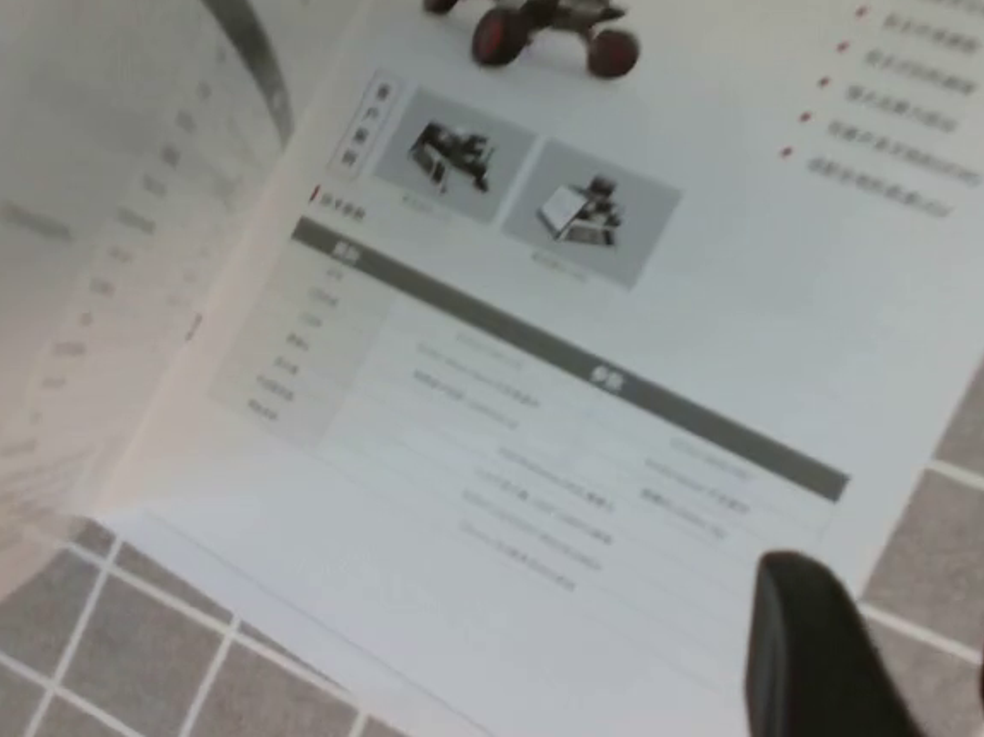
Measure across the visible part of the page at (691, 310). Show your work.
Real size ≈ 19.7 cm
Edges: (314, 114), (936, 438)
Apparent size = √((936 − 314)² + (438 − 114)²) = 701 px
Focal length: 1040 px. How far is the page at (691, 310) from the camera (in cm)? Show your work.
Depth = focal length × real size ÷ apparent size = 1040 × 19.7 ÷ 701 = 29.2 cm
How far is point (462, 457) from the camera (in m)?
0.285
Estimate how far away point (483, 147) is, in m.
0.297
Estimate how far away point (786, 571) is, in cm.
10.8
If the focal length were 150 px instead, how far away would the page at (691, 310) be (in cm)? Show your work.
Depth = focal length × real size ÷ apparent size = 150 × 19.7 ÷ 701 = 4.2 cm
